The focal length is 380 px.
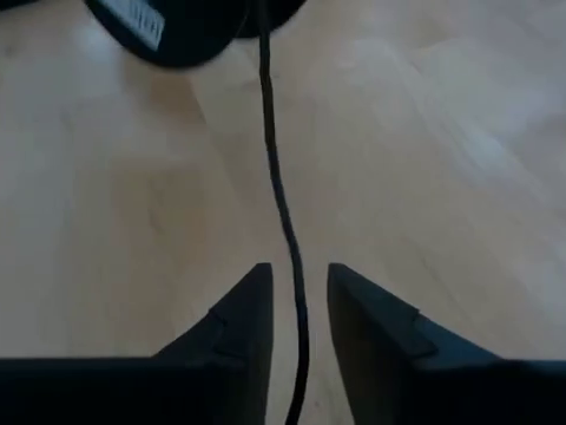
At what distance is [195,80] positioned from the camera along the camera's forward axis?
0.809ft

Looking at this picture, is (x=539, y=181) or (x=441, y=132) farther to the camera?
(x=441, y=132)

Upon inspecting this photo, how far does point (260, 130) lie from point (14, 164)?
0.475 feet

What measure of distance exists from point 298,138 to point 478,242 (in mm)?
99

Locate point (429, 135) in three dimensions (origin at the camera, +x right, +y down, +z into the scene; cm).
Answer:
(7.5, -3.9, 19.9)

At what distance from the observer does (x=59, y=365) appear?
3.4 cm

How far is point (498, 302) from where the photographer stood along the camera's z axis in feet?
0.475

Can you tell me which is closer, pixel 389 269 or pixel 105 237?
pixel 389 269

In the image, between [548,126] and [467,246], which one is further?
[548,126]

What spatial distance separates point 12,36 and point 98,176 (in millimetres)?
212

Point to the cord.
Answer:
[278, 202]

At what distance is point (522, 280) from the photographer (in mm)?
149

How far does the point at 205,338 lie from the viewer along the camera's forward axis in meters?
0.063

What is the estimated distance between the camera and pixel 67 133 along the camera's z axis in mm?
227

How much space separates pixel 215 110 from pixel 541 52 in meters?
0.195

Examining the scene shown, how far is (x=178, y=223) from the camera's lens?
0.587ft

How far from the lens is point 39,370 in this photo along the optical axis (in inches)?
1.31

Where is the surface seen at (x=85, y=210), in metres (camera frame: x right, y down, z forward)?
(-0.100, -0.001, 0.189)
